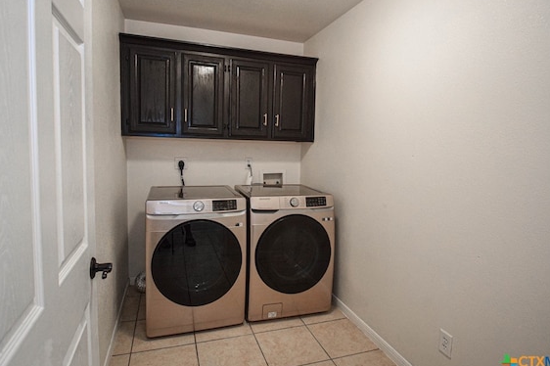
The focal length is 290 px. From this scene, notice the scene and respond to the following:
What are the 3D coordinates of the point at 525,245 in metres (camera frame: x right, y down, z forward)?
(0.99, 0.25, 1.19)

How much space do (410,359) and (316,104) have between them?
2.09m

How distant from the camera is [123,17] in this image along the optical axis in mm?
2425

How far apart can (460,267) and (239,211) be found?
1.33 meters

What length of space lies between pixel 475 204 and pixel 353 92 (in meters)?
1.20

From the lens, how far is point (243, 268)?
2148 millimetres

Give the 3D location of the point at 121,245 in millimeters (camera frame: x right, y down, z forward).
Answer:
(-1213, 490, 2324)

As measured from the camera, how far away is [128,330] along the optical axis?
6.94ft

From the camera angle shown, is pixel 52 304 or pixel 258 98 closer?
pixel 52 304

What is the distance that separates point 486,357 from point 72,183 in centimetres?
178

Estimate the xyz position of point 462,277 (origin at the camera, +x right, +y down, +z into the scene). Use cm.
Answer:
(91, 46, 145)

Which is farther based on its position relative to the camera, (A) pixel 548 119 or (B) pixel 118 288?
(B) pixel 118 288

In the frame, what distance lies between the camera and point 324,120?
2.65m

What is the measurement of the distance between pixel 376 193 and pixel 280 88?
1290 millimetres

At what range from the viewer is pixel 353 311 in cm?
232

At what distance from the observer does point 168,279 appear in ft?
6.49

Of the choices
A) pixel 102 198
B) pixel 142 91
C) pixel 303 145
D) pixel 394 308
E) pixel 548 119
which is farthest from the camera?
pixel 303 145

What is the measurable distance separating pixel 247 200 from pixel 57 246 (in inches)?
61.1

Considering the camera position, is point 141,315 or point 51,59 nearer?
point 51,59

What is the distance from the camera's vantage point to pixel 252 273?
86.4 inches

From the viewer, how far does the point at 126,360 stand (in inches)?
71.9

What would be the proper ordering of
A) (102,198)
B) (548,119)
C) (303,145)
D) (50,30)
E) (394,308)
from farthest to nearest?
(303,145) > (394,308) > (102,198) > (548,119) > (50,30)

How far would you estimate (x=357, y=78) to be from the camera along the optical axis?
218 cm
